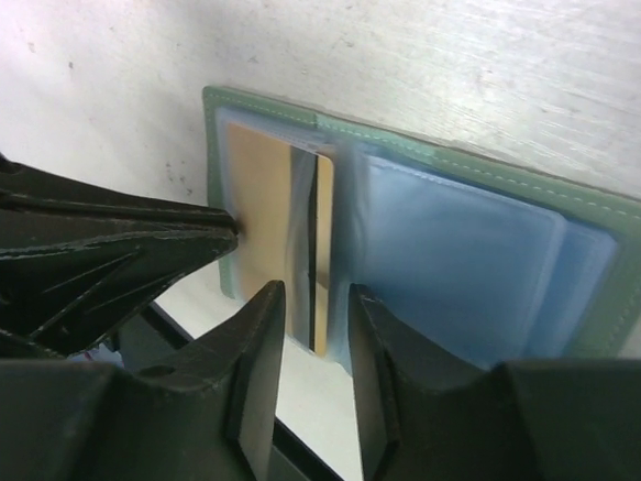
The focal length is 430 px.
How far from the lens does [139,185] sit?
0.251 meters

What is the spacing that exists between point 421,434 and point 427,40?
96 mm

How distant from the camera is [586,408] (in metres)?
0.031

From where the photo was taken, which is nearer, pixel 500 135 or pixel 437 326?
pixel 500 135

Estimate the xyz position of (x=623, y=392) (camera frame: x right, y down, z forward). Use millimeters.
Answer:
(23, 11, 32)

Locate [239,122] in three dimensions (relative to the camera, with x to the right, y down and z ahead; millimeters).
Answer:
(-31, -44, 162)

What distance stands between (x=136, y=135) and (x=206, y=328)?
0.393 feet

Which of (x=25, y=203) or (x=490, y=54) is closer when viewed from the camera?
(x=490, y=54)

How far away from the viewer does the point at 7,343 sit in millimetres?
146

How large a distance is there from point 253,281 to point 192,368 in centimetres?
12.1

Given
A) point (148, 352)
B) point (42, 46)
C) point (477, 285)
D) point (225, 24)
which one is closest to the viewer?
point (477, 285)

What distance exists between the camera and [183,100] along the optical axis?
19.0 centimetres

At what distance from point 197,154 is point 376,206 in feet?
0.335

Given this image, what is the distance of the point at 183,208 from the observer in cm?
16.7

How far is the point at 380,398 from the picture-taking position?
2.75 inches

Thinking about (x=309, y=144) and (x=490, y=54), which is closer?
(x=490, y=54)

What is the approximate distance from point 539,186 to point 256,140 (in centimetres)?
9.5

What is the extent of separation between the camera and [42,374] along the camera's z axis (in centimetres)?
3.3

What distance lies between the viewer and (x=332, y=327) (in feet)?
0.571

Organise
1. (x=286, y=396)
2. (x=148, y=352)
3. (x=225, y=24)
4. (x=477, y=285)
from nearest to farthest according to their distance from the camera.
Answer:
1. (x=477, y=285)
2. (x=225, y=24)
3. (x=286, y=396)
4. (x=148, y=352)

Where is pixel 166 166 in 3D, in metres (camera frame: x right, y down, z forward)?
(-0.079, -0.038, 0.222)

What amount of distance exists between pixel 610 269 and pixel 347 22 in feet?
0.314

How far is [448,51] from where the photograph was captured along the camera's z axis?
0.109m
